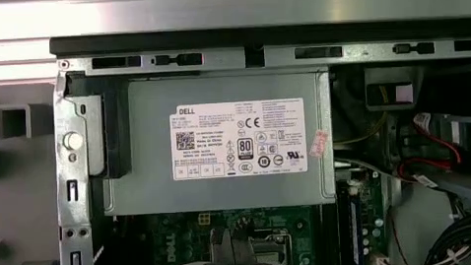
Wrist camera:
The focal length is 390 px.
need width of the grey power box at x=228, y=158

7.5 cm.

